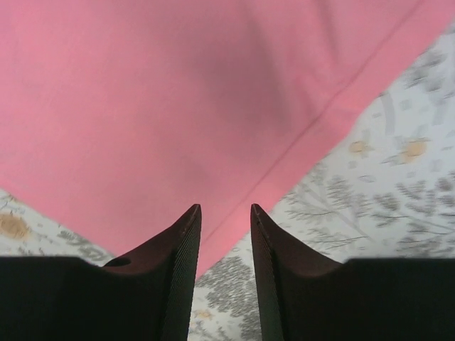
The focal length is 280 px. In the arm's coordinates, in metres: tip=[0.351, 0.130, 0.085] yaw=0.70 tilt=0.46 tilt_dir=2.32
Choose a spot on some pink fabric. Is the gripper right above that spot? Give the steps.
Pink fabric: pixel (146, 109)
Where the gripper would land: (228, 160)
Gap right in the picture ≈ -0.059 m
Gap up in the picture ≈ 0.040 m
Picture right, in the arm's axes = (cos(yaw), sin(yaw)) = (cos(0.70), sin(0.70)) = (0.765, 0.644)
Picture up, in the arm's axes = (-sin(yaw), cos(yaw)) = (-0.644, 0.765)
Move = gap right * picture right + gap up * picture up = -0.059 * (0.765, 0.644) + 0.040 * (-0.644, 0.765) = (-0.071, -0.007) m
New position = tip + move = (0.351, 0.130) + (-0.071, -0.007) = (0.280, 0.123) m
Length of the move = sqrt((-0.071)^2 + (-0.007)^2) = 0.071 m
Lined up (within 0.02 m)? 0.071 >= 0.02, so no
